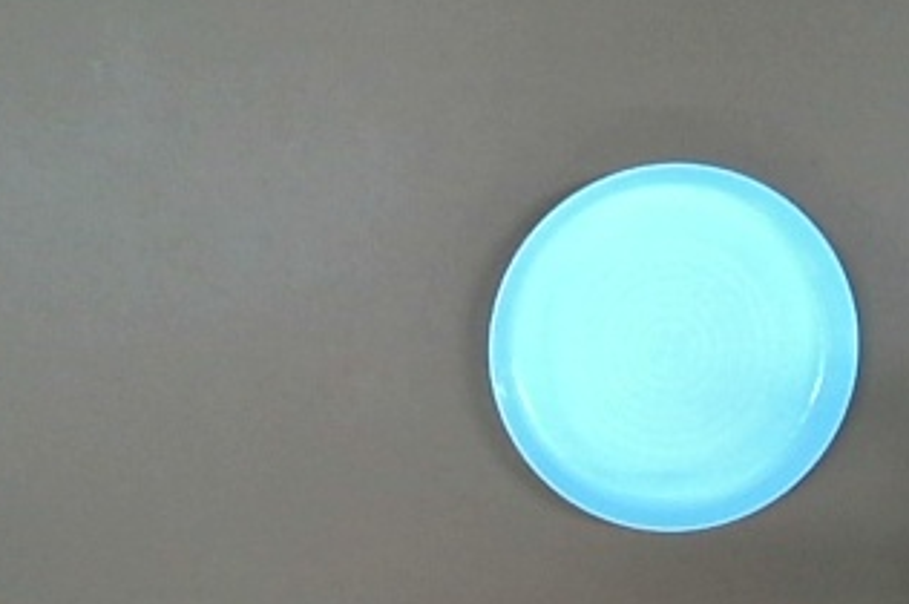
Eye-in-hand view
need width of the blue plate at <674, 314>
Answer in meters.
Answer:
That'd be about 0.186m.
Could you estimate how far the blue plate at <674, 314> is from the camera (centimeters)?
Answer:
Close to 57.2cm.
